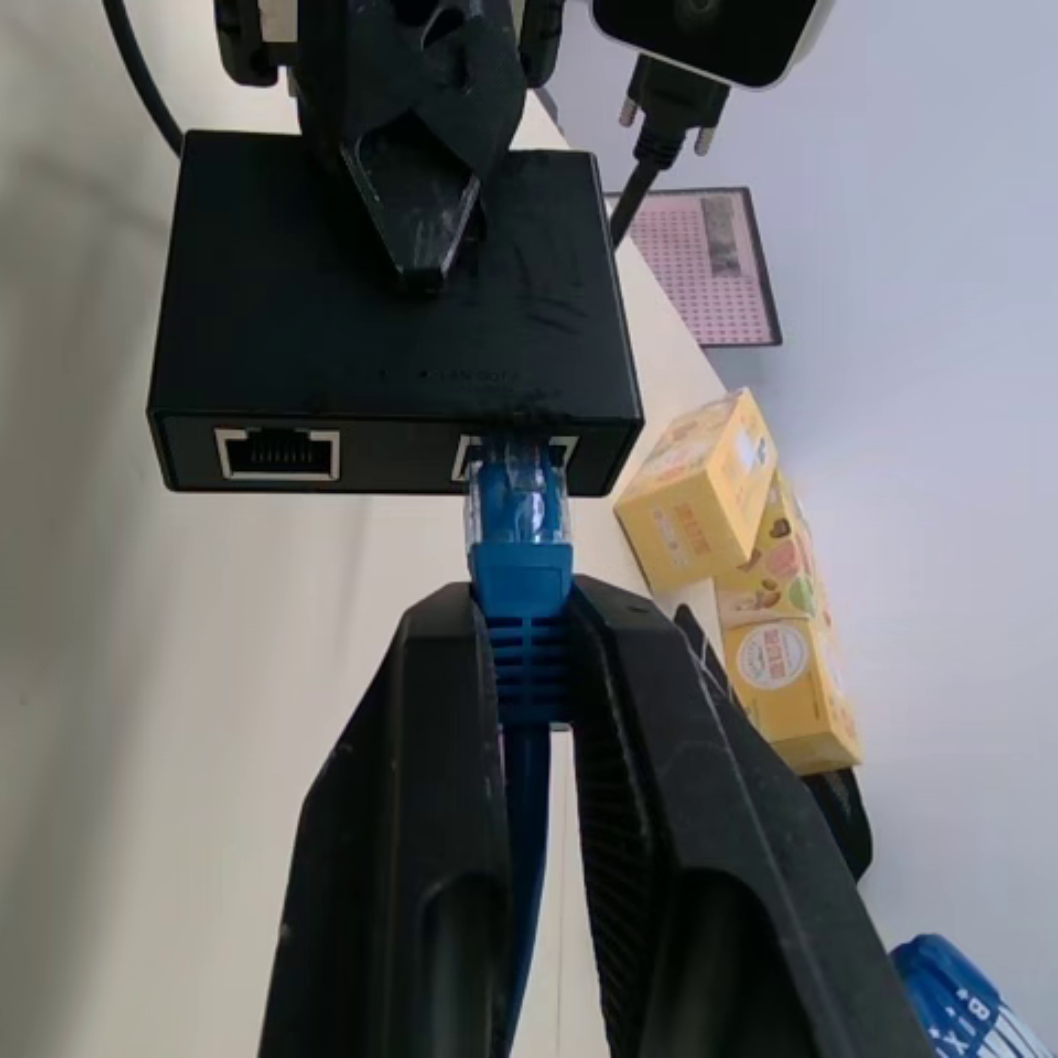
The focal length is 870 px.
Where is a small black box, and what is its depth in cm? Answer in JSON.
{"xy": [307, 375], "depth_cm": 10.6}
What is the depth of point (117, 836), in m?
0.190
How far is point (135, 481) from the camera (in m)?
0.228
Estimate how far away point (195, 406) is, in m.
0.104
